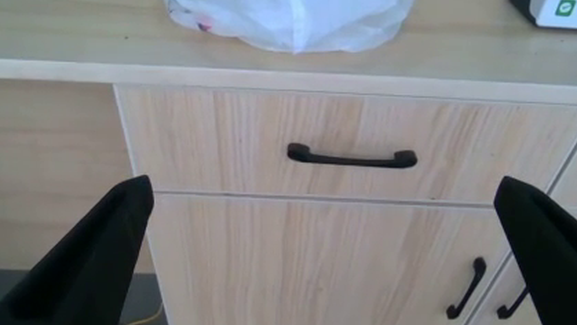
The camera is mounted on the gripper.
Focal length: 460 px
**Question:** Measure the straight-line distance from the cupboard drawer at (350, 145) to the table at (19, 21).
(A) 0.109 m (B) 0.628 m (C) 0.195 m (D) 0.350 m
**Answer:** D

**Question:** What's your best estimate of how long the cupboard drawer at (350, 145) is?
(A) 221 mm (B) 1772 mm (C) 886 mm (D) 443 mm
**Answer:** D

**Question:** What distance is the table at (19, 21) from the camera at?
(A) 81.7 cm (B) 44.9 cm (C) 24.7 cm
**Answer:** B

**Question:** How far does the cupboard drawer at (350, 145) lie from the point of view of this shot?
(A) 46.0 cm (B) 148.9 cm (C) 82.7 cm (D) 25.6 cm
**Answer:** A

